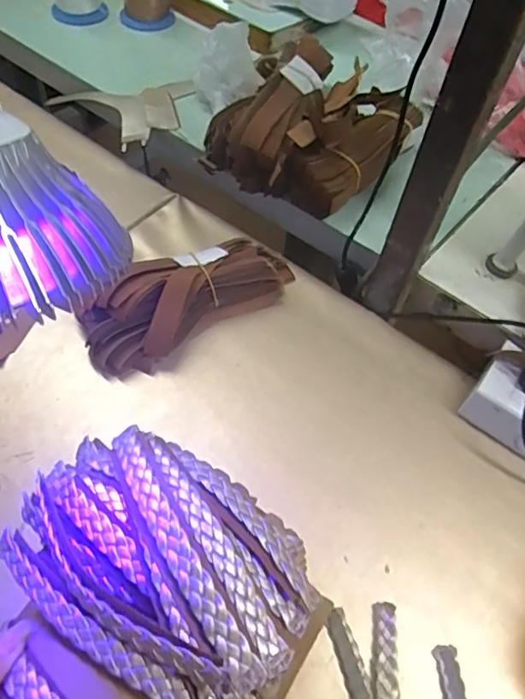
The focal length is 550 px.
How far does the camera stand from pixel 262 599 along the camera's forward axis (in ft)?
0.787

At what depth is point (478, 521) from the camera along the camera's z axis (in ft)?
1.304

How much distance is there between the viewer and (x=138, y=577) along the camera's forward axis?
236mm

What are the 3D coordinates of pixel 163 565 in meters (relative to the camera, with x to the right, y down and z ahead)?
(-0.041, 0.091, 0.231)

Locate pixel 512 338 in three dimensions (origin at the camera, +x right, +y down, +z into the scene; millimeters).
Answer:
(207, -9, 456)

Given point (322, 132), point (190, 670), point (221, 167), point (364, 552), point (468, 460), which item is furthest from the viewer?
point (221, 167)

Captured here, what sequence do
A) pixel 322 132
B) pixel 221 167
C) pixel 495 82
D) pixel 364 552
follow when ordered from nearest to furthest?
1. pixel 495 82
2. pixel 364 552
3. pixel 322 132
4. pixel 221 167

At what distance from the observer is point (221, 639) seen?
22.1 cm

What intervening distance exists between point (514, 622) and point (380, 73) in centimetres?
51.9

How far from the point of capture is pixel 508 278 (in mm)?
495

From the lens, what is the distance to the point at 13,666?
0.236m

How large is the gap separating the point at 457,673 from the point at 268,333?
0.915ft

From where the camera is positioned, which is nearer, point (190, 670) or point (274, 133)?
point (190, 670)

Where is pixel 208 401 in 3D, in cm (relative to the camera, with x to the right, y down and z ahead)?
(-4.3, 4.1, 43.6)

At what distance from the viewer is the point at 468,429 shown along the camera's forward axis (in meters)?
0.444

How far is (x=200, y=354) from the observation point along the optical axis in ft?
1.506

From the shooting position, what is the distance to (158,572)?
23.1 centimetres

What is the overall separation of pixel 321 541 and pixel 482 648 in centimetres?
11.9

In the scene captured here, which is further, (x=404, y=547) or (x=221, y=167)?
(x=221, y=167)

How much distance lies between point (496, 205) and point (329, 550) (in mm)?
381

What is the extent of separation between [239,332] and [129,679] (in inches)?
11.65

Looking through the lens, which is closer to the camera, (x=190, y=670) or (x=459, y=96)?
(x=190, y=670)
